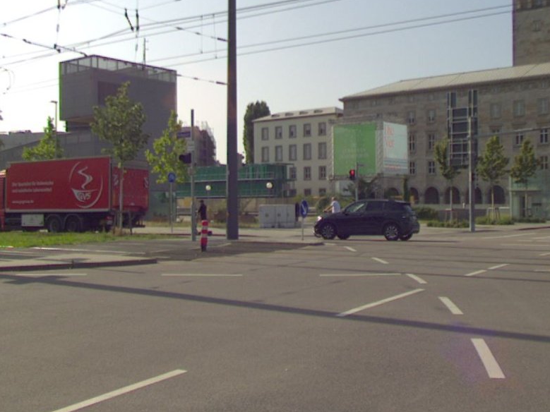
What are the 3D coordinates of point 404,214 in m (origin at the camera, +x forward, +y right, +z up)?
(26.06, 4.75, -0.32)

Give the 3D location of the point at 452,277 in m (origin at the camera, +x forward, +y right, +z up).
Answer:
(12.82, 3.19, -1.25)

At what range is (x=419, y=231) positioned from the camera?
85.1ft

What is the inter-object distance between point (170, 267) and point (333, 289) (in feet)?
15.6

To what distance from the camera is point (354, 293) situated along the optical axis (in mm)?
10704

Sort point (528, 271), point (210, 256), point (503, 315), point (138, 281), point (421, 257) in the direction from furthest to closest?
point (210, 256) → point (421, 257) → point (528, 271) → point (138, 281) → point (503, 315)

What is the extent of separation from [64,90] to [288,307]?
53458 mm

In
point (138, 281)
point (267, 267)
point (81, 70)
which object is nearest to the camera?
point (138, 281)

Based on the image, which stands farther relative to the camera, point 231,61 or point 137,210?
point 137,210

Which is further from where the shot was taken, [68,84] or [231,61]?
[68,84]

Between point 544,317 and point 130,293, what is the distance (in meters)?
5.99

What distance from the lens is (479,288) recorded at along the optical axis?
11.3 meters

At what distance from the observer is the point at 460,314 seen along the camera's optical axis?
8.69 m

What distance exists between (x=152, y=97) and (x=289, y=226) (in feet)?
75.8

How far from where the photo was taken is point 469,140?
39.7 metres

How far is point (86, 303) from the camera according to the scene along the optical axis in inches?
392

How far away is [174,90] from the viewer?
6382 cm

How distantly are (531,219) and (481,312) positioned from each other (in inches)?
1993

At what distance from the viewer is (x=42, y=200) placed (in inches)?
1348

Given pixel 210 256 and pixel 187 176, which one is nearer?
pixel 210 256

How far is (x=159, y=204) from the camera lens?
3324cm

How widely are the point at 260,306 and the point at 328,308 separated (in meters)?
0.94

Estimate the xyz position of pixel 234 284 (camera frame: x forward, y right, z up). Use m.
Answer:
(11.90, -0.70, -1.29)
